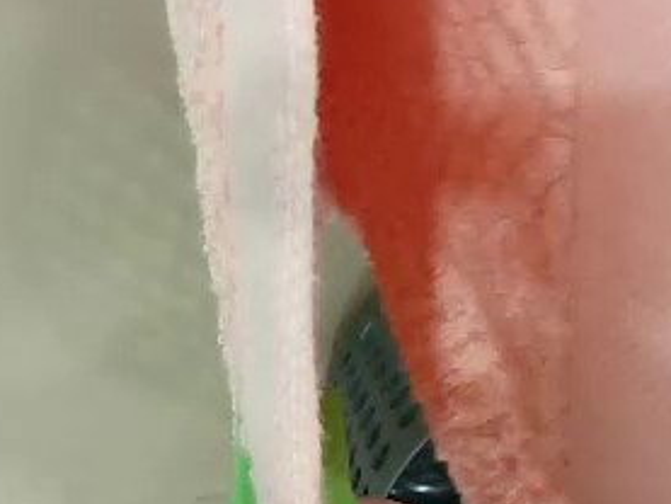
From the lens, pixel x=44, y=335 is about 51.0 cm away.
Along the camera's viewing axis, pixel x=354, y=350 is 53.1 cm out.
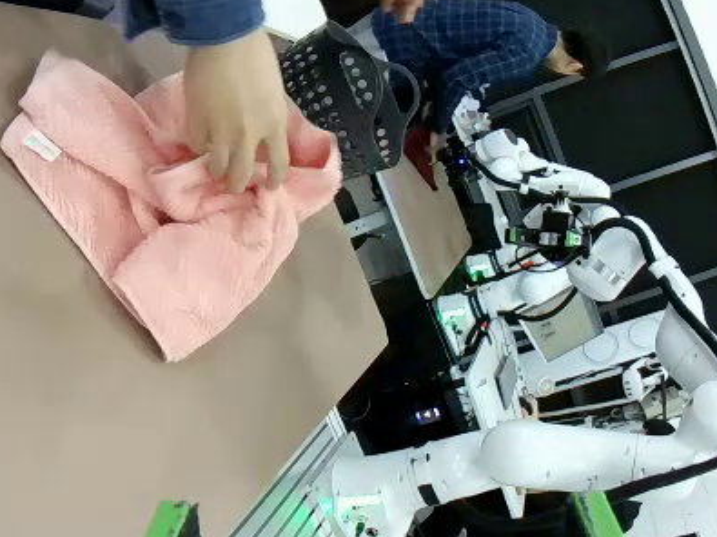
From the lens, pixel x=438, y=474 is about 106.8 cm away.
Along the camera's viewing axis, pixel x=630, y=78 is 400.6 cm out.
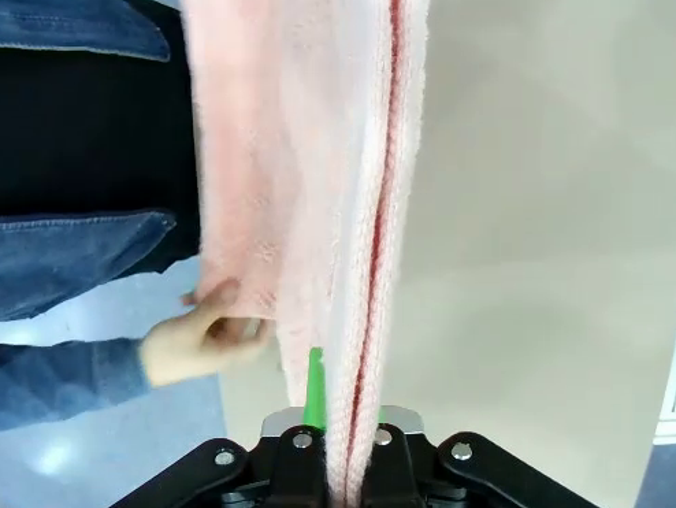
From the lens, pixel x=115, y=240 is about 48.0 cm away.
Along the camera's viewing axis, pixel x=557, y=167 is 49.4 cm out.
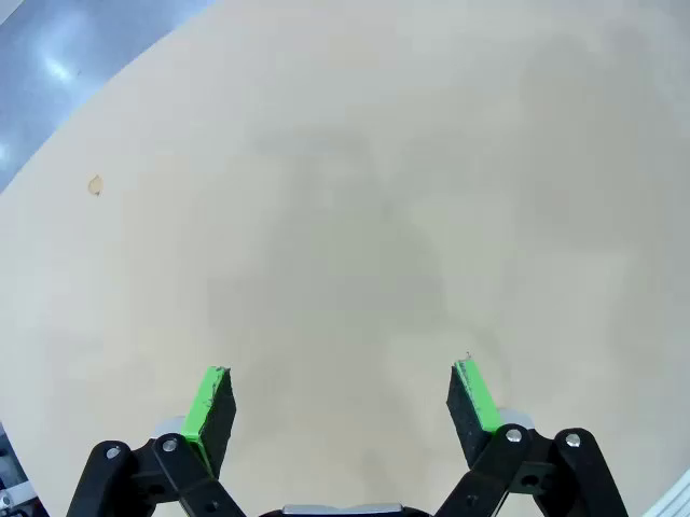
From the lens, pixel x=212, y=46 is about 29.4 cm away.
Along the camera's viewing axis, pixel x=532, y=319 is 24.2 cm out.
